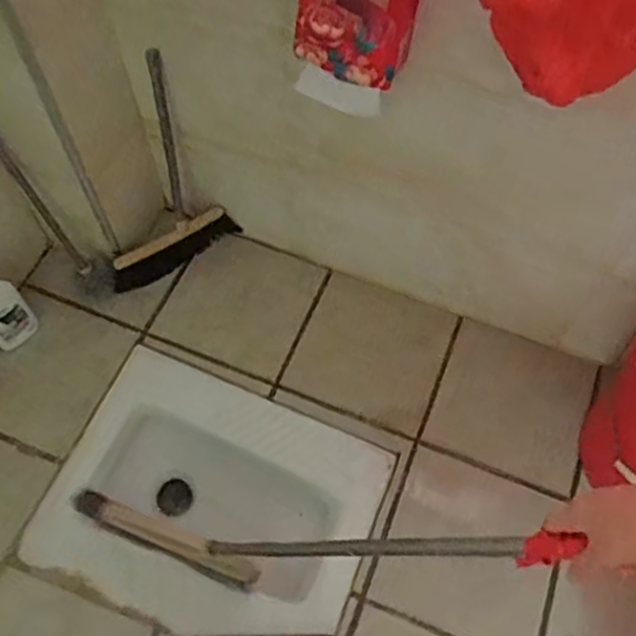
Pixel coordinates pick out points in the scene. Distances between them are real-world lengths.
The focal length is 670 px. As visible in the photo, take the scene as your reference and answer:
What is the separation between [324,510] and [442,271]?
0.54m

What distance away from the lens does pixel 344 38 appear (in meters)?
0.86

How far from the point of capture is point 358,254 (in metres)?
1.43

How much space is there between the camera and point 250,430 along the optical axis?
1.34 meters

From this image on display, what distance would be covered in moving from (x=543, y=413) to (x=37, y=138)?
1144 millimetres

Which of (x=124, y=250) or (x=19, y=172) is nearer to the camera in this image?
(x=19, y=172)

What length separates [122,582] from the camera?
1.21 metres

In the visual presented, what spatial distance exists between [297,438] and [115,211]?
61.5cm

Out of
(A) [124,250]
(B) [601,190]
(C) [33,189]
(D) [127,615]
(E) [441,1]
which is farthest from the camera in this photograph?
(A) [124,250]

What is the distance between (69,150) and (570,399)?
43.78 inches

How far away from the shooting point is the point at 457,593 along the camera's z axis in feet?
3.85

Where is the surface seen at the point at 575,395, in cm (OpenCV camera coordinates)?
(54.6, 16.4, 141.3)

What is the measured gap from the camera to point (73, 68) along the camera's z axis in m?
1.22

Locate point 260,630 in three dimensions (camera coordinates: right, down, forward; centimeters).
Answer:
(-9.9, 53.7, 117.3)

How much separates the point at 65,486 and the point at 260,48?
88.8 centimetres

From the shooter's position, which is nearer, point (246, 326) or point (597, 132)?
point (597, 132)

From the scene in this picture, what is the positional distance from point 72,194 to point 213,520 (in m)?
0.74

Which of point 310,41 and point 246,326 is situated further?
point 246,326

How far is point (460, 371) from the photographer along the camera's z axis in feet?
4.76

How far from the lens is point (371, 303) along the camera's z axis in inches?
58.58

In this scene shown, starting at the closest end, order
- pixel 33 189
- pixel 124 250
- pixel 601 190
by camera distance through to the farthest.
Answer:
pixel 601 190 < pixel 33 189 < pixel 124 250

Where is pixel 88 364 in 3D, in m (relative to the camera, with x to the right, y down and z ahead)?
(-0.481, 0.096, 1.418)

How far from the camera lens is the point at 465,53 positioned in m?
0.91
